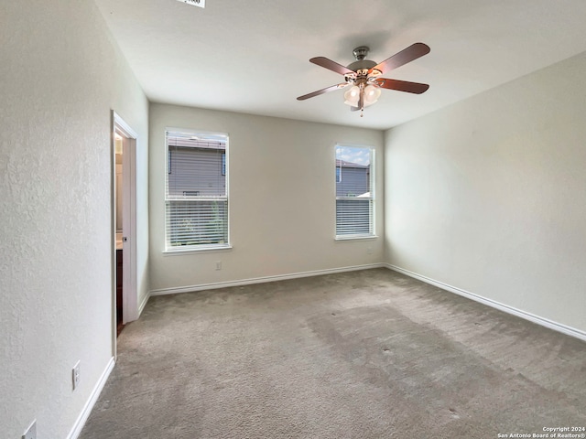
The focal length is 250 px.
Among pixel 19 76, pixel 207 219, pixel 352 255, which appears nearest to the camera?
pixel 19 76

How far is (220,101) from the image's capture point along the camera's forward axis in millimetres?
3377

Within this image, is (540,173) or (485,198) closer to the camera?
(540,173)

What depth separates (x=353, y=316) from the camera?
2908mm

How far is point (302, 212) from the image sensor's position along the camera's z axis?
14.1 ft

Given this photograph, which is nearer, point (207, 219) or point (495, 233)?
point (495, 233)

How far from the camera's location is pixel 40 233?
1162mm

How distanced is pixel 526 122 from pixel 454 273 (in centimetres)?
205

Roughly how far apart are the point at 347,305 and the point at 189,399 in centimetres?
208

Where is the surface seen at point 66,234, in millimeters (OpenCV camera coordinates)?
(-1230, 82, 1375)

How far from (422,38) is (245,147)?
257 centimetres

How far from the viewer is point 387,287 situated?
3.86 meters

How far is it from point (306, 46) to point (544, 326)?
3.66 meters

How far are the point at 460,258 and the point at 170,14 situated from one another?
4185mm

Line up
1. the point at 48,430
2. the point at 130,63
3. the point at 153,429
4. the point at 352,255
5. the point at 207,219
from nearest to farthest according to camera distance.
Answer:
the point at 48,430
the point at 153,429
the point at 130,63
the point at 207,219
the point at 352,255

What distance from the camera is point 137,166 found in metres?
2.85

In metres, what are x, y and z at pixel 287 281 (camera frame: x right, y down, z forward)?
(-0.10, 1.01, 4.15)

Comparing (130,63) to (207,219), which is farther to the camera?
(207,219)

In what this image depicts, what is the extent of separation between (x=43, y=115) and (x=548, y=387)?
136 inches

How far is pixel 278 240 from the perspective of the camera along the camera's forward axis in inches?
164

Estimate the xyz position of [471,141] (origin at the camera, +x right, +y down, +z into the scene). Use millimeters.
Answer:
(2347, -1032, 3340)

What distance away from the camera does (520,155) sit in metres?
2.85

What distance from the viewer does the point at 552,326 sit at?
260 centimetres
